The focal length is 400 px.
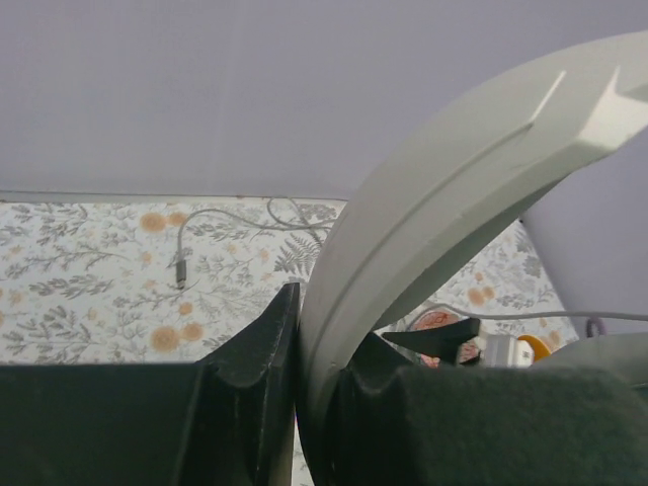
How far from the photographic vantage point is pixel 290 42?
20.34 inches

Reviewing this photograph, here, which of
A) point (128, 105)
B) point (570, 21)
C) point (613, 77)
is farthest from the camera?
point (570, 21)

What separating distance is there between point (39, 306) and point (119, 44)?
0.367 m

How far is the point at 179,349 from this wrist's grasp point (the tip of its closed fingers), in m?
0.495

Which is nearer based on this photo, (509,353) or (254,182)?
(509,353)

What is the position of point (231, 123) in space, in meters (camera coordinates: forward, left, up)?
(0.613, 0.131, 0.191)

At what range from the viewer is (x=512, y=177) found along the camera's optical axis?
6.6 cm

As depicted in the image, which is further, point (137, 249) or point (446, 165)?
point (137, 249)

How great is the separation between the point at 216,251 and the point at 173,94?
0.257 metres

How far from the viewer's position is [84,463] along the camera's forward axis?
29mm

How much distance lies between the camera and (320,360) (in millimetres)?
89

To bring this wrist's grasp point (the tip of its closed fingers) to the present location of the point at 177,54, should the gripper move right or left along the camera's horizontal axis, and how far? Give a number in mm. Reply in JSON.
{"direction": "left", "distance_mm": 173}

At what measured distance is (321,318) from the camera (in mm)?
93

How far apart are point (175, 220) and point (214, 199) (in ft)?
0.271

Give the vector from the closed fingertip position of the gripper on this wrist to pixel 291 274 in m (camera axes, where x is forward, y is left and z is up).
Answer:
(0.558, 0.043, -0.032)

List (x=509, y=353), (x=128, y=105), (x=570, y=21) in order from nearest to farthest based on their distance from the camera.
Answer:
(x=509, y=353), (x=128, y=105), (x=570, y=21)

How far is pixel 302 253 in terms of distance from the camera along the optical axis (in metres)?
0.737

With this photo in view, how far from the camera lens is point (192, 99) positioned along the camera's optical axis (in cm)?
55.9

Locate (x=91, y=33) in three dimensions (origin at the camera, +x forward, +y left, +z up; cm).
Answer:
(44.9, 25.7, 24.4)

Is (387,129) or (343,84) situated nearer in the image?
(343,84)

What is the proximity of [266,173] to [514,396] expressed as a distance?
727 millimetres

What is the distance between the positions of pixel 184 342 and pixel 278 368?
562 mm

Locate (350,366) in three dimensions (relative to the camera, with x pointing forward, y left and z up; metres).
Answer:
(0.077, -0.007, -0.023)

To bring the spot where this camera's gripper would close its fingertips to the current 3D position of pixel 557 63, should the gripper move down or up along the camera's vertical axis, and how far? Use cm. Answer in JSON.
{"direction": "up", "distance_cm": 5.3}

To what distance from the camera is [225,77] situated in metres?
0.541

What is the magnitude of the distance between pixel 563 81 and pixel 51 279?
66.1 centimetres

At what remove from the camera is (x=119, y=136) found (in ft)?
1.921
